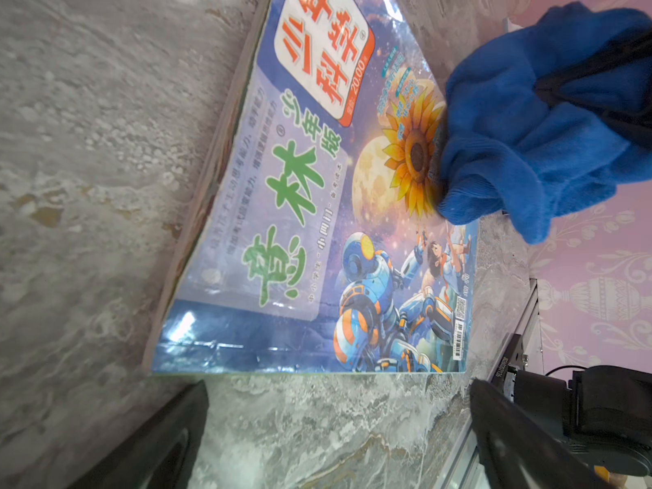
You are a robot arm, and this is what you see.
Looking at this photo, what's the depth of the spot at pixel [592, 241]? I need it in cm.
49.7 cm.

What is the depth value of the spot at pixel [441, 387]? I need it in cm.
23.6 cm.

How far back from the lens is the spot at pixel [86, 357]? I need it in cm.
8.1 cm.

Length of the straight line joining the spot at pixel [86, 357] and the spot at pixel [441, 387]? I need it in cm.
24.5 cm.

closer one? the spot at pixel [446, 435] / the spot at pixel [106, 210]
The spot at pixel [106, 210].

depth from camera for the spot at pixel [146, 390]
I need it in cm.
9.0 cm.

